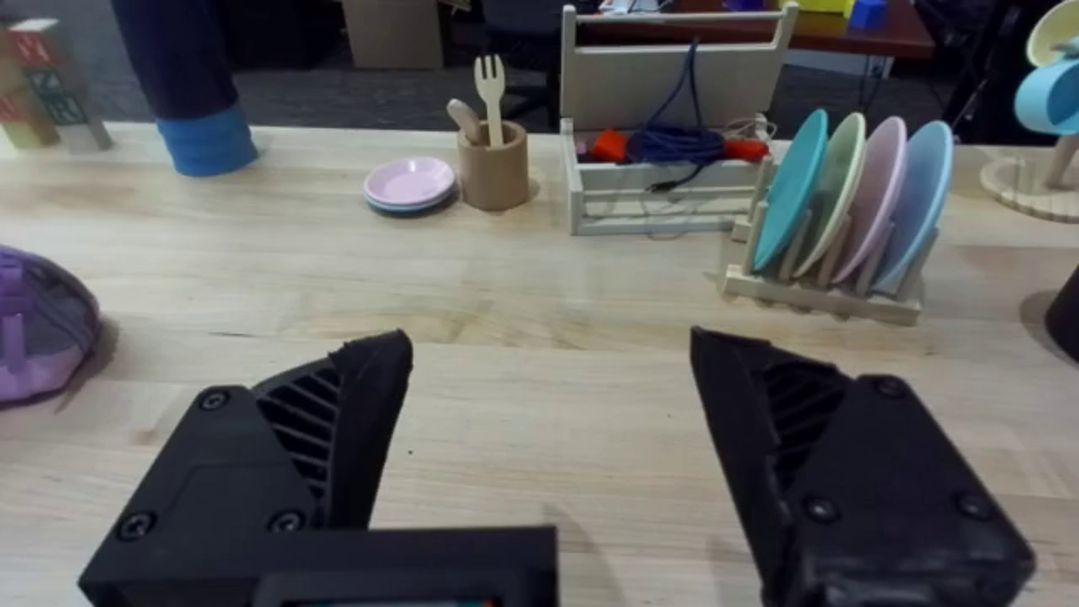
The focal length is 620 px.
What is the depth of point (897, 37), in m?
1.176
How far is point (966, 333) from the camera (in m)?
0.412
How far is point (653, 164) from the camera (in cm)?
49.8
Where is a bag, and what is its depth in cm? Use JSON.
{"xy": [51, 317], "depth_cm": 36.1}
